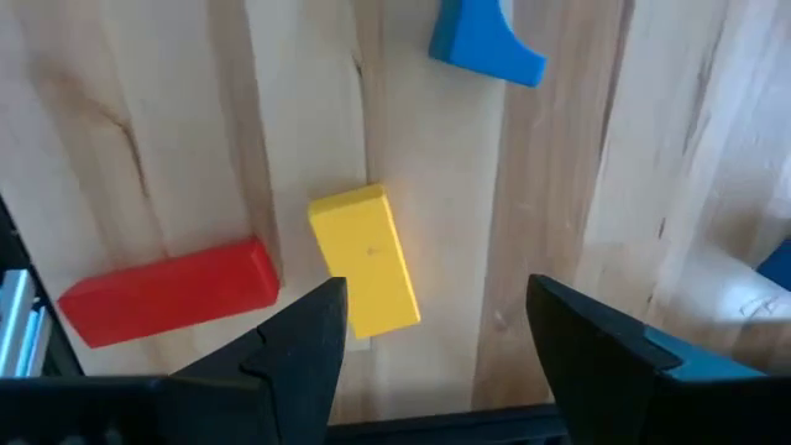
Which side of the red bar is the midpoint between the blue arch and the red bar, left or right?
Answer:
right
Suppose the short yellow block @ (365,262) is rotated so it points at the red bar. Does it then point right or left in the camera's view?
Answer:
left
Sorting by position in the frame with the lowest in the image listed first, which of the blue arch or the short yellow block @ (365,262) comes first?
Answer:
the short yellow block
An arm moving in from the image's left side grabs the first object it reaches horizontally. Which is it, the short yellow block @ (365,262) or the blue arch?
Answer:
the short yellow block
